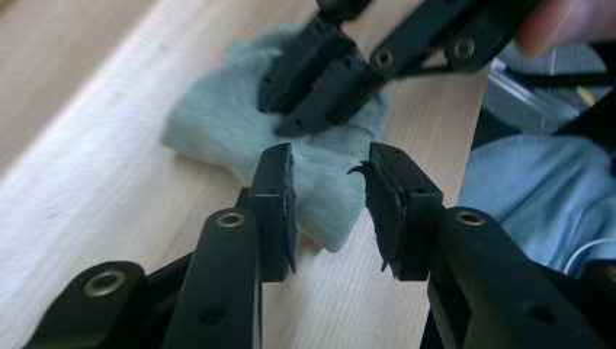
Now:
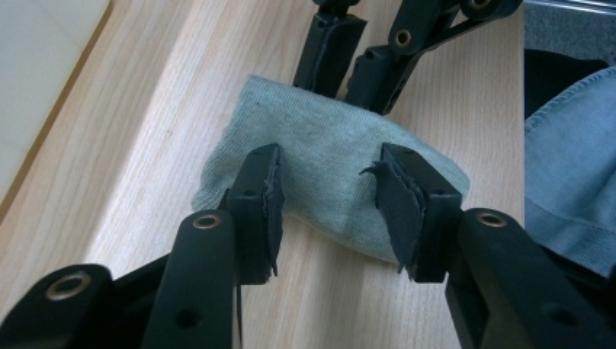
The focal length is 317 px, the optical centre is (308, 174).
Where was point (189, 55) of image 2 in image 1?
out of view
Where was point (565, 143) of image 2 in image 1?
[482, 184]
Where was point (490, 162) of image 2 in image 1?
[433, 172]
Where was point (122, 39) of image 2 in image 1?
out of view
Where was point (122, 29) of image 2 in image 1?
out of view
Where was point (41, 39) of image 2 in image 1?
out of view
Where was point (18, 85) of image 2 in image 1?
out of view
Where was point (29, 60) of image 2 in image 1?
out of view
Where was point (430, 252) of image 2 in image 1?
on the gripper
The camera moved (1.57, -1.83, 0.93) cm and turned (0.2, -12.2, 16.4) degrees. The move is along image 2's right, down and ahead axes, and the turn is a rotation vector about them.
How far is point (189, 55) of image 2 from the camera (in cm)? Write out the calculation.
Match in image 1: out of view, so can't triangulate
Estimated depth ≈ 16.2 cm
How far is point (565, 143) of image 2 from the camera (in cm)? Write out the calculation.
Match in image 1: (482, 184)
Lens distortion: small
Corrected for the turn = (482, 184) rotated by (-0.2, 12.2, -16.4) degrees = (577, 119)
Disparity in y = 119 − 143 = -24 px
Pixels from centre = 119 − 174 = -55 px
Depth = (focal length × move down − pixels from centre × move ahead) ÷ disparity = (317 × (-1.83) − (-55) × 0.93) ÷ (-24) = (-580.11 − (-51.15)) ÷ (-24) = -528.96 ÷ (-24) = 22.0 cm
